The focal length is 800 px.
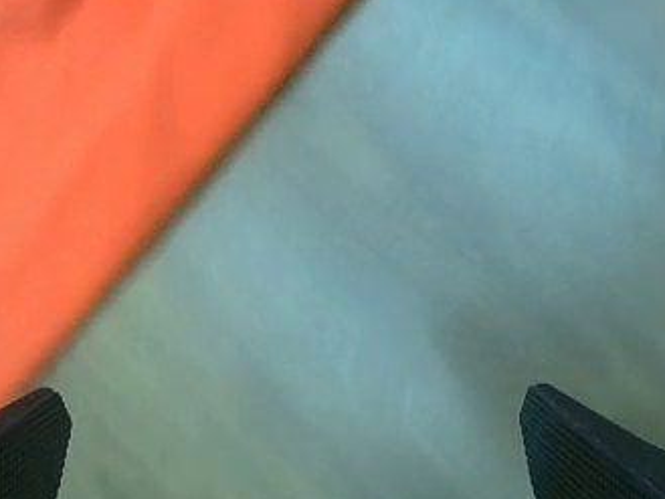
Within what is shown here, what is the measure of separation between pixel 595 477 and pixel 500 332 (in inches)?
3.84

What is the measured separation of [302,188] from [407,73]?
0.146ft

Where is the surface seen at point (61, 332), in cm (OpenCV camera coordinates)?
(-9.4, 2.9, 27.5)

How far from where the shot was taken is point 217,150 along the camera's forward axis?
0.25 metres

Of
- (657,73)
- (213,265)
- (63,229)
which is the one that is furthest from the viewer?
(63,229)

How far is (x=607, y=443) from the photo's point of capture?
111 millimetres

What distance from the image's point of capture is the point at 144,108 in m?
0.26

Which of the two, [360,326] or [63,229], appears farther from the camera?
[63,229]

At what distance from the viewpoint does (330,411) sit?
0.749ft

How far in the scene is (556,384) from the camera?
0.20 meters

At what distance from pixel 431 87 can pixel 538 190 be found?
0.136 ft

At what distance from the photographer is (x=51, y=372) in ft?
0.91

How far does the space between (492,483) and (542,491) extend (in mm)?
70

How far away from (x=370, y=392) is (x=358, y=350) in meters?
0.01

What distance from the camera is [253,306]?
0.793ft

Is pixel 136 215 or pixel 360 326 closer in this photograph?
pixel 360 326

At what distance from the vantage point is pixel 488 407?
20.8 cm

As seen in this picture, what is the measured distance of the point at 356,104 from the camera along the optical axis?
23.1cm

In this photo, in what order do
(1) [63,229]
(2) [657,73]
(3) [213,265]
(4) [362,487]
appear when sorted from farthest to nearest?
(1) [63,229], (3) [213,265], (4) [362,487], (2) [657,73]

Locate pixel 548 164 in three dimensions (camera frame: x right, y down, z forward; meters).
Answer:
(0.055, -0.021, 0.206)

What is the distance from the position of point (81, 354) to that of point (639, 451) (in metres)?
0.21

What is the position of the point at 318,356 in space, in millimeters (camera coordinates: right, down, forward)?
(-4, 31, 231)

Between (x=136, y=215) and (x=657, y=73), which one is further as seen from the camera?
(x=136, y=215)
